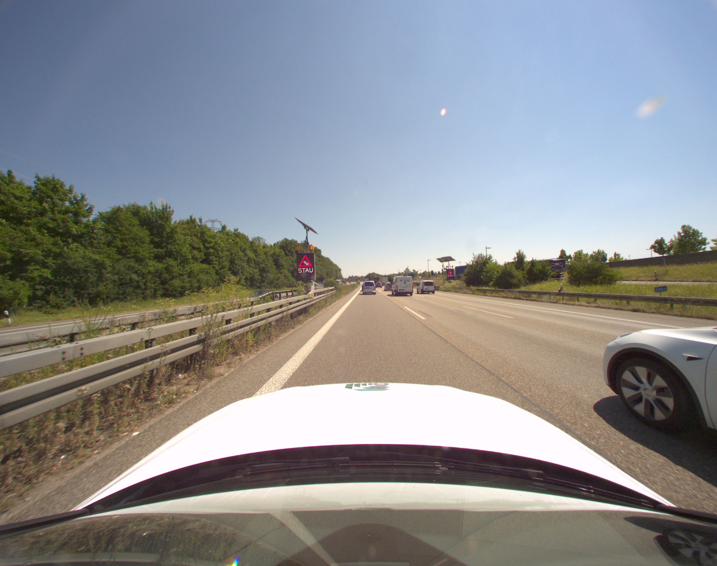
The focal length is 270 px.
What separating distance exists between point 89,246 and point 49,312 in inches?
352

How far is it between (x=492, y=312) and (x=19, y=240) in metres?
36.5

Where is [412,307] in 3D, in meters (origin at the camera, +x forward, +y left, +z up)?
(16.97, -3.10, -1.63)

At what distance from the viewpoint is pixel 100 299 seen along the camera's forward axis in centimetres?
2613

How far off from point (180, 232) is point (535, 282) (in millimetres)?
50266

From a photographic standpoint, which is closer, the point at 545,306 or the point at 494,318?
the point at 494,318

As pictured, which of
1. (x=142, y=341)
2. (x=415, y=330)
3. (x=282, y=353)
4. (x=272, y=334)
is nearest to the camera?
(x=142, y=341)

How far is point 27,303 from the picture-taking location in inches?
810

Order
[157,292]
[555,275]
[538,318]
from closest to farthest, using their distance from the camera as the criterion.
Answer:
1. [538,318]
2. [157,292]
3. [555,275]

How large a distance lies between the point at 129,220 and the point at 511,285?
1845 inches

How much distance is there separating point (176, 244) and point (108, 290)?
1175 cm

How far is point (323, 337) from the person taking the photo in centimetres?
781

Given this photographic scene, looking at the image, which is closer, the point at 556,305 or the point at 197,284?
the point at 556,305

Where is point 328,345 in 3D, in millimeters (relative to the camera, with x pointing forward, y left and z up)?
(6757, 879, -1595)

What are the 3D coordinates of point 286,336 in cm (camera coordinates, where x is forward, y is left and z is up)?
(820, 236, -165)

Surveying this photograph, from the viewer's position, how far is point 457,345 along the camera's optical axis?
6584 millimetres

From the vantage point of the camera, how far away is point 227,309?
10406 mm

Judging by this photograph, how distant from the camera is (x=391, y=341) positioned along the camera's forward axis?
7.08 m

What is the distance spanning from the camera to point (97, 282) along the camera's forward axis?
26464 millimetres

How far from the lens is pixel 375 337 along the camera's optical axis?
7.67 meters

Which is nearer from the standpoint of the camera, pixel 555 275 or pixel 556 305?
pixel 556 305

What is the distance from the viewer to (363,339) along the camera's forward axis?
24.5 ft

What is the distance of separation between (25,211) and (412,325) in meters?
34.6
